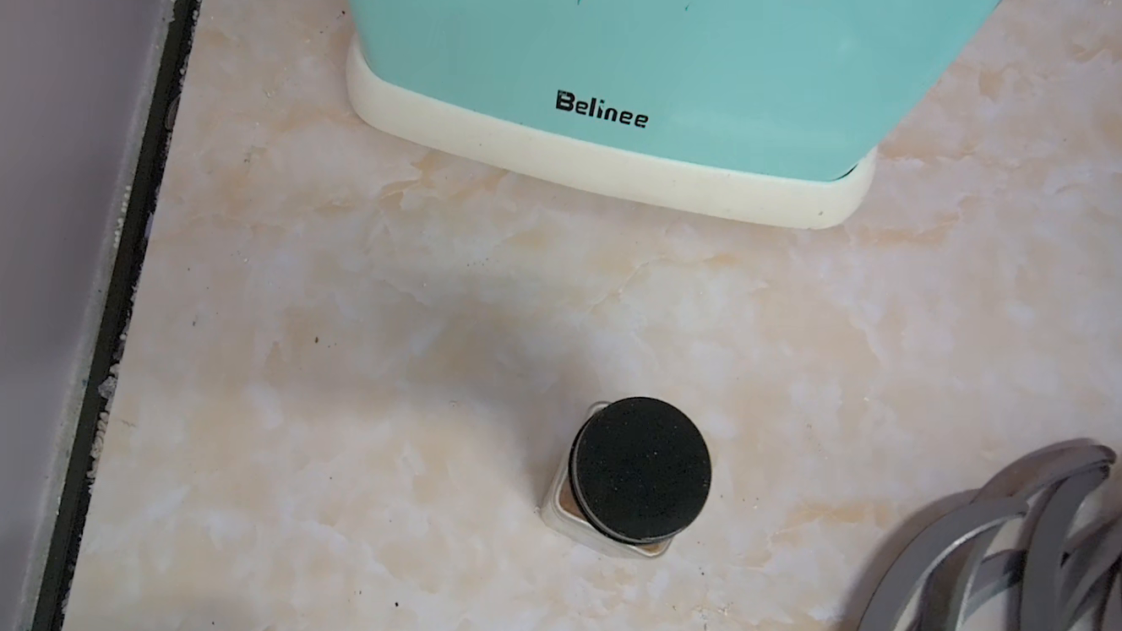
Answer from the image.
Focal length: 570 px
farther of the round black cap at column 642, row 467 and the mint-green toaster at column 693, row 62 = The mint-green toaster.
